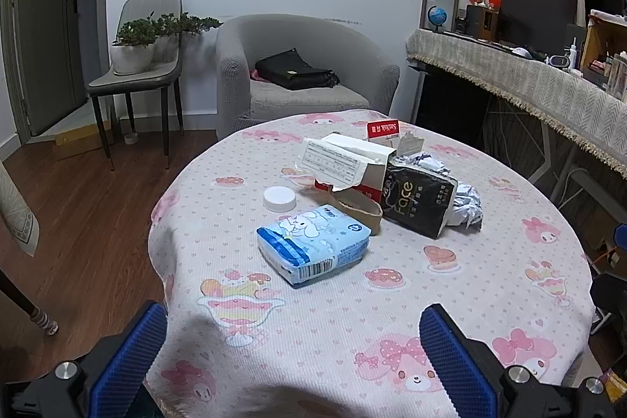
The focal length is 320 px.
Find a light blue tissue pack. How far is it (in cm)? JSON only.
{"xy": [317, 242], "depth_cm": 22.5}
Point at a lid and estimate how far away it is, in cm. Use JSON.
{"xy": [280, 199], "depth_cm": 29.0}
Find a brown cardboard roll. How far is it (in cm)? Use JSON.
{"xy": [352, 201], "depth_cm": 28.8}
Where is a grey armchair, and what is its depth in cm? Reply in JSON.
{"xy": [326, 44], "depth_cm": 137.5}
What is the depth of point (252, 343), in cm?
18.0
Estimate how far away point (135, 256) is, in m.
0.935
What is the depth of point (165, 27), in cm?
121.1
